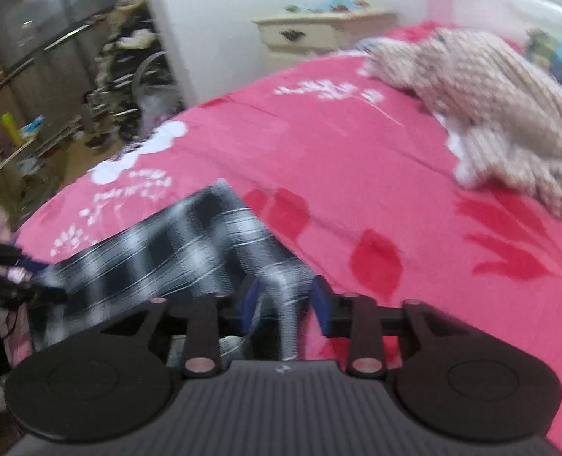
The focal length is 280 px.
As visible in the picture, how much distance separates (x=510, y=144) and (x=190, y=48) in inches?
57.20

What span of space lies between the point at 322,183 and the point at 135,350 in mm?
238

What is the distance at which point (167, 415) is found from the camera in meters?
0.04

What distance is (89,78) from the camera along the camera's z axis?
2061mm

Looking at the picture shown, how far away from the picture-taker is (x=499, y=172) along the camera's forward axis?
185mm

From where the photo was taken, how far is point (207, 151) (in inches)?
13.88

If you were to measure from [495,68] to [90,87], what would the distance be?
3141 millimetres

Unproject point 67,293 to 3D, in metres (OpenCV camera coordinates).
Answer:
(-0.196, 0.062, 0.198)

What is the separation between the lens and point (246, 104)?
437mm

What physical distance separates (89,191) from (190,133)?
18.3 centimetres

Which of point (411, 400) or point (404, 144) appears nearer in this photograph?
point (411, 400)

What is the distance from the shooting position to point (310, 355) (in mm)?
162

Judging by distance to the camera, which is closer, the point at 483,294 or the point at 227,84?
the point at 483,294

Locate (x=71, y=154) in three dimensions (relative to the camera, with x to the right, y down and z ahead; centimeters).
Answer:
(-199.4, -68.2, 206.9)

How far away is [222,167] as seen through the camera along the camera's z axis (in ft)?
1.05

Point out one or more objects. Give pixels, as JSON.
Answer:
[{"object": "plaid garment", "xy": [157, 254]}]

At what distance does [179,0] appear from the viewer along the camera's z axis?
976mm

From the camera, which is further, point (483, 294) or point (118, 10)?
point (118, 10)
